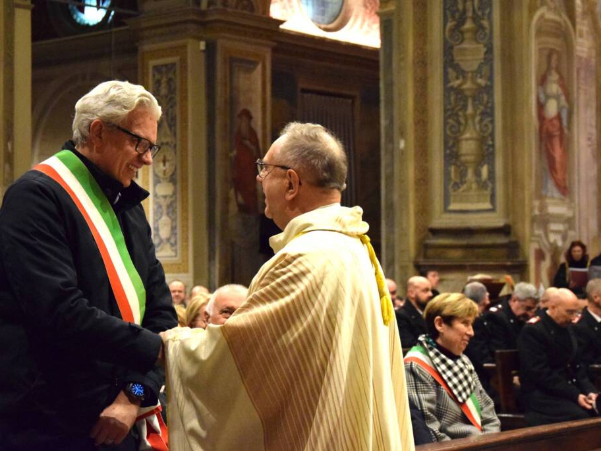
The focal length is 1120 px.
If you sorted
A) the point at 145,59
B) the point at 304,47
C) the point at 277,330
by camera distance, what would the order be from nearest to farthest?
1. the point at 277,330
2. the point at 145,59
3. the point at 304,47

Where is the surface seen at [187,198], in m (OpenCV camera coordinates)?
(-1.59, -0.39, 15.75)

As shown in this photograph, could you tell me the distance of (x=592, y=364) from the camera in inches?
375

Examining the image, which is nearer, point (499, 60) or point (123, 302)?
point (123, 302)

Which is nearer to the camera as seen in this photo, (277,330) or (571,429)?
(277,330)

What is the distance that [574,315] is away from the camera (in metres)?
9.64

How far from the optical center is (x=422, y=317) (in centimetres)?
1043

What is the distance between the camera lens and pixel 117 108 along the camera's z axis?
3.11 m

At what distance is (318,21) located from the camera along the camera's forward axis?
20.5m

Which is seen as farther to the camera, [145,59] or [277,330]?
[145,59]

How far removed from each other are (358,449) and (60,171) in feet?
3.64

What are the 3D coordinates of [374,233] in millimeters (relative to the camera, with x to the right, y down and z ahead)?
(1406, 144, 21201)

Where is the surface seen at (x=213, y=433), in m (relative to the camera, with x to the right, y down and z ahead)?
(-0.23, 0.55, 2.94)

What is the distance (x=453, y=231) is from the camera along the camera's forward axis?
12.5m

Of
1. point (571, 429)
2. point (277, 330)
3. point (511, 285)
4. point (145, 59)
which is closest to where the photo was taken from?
point (277, 330)

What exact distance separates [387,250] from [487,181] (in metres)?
1.50

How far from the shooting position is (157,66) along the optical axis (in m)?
15.8

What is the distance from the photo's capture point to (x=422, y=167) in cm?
1286

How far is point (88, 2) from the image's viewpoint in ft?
59.9

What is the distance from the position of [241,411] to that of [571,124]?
36.0 ft

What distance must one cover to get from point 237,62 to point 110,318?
1344 cm

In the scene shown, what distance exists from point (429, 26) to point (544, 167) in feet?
6.86

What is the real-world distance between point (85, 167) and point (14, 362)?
1.94ft
